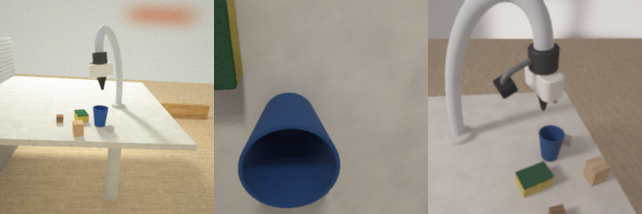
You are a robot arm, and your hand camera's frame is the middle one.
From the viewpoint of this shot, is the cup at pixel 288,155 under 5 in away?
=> Nope
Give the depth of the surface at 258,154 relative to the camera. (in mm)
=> I'd estimate 237 mm.
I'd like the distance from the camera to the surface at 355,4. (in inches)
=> 9.6 in or so.
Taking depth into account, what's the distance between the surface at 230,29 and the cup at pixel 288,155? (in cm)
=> 12.8 cm or so.
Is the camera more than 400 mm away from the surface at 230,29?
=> Nope
